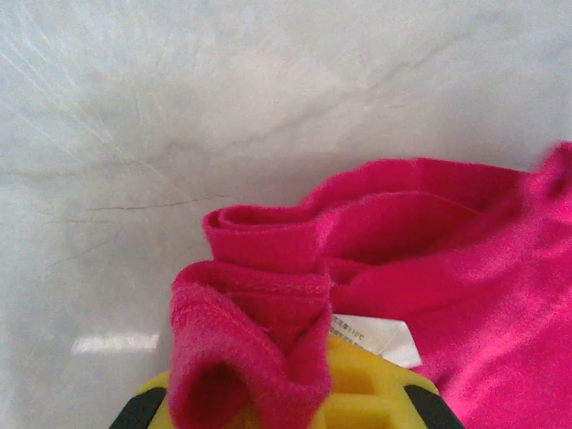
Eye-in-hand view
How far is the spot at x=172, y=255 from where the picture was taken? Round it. roughly 11 centimeters
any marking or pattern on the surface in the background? It's pale grey with thin, darker vein-like lines, similar to marble.
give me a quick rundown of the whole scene A bunched-up pink cloth with a white label lies on a pale, veined surface. Yellow gripper parts with dark edges are at the bottom of the frame, up against the folded cloth.
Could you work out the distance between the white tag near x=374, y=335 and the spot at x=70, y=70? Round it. roughly 11 centimeters
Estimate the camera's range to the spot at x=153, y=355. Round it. roughly 12 centimeters
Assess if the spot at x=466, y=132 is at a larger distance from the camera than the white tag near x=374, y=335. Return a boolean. true
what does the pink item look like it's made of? soft fabric
